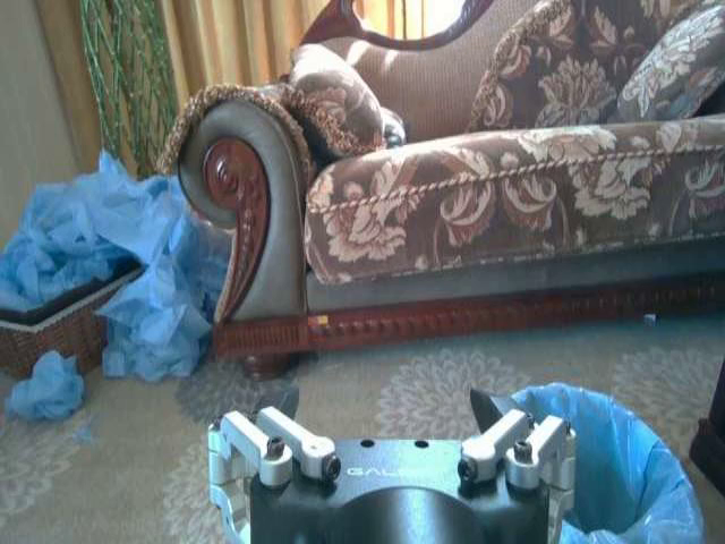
depth from camera for the spot at pixel <289, 333>
The spot at pixel <289, 333> sits about 104 centimeters away.
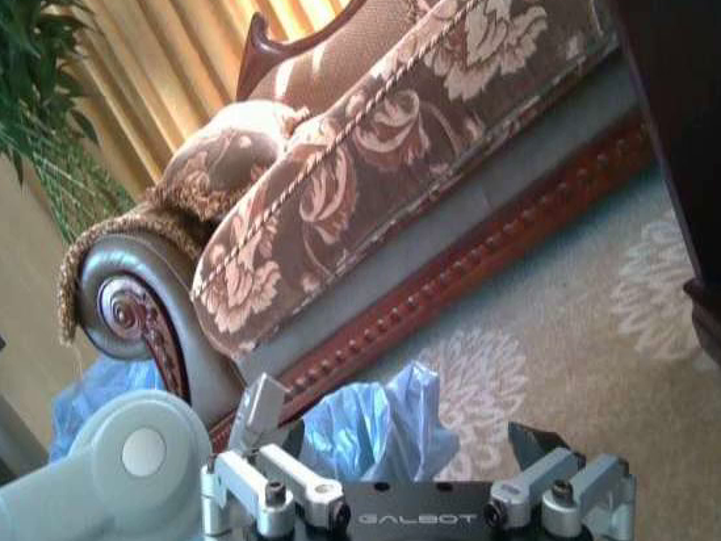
depth from camera for the spot at pixel <105, 338>
The spot at pixel <105, 338> sits about 109 centimeters away.
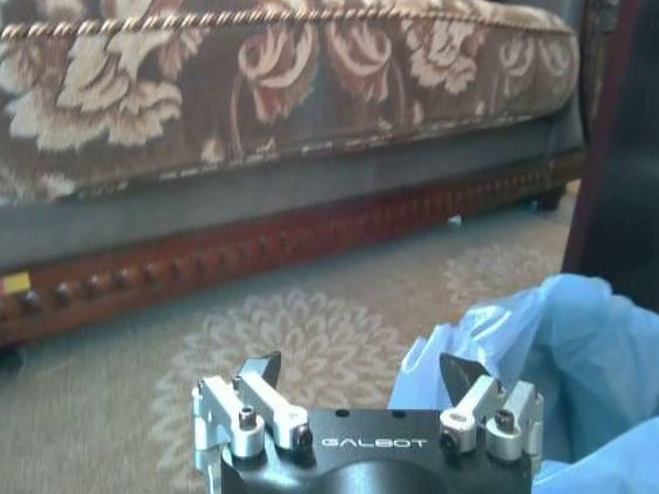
depth from camera for the spot at pixel <181, 264>
The spot at pixel <181, 264> sits about 67 centimeters away.
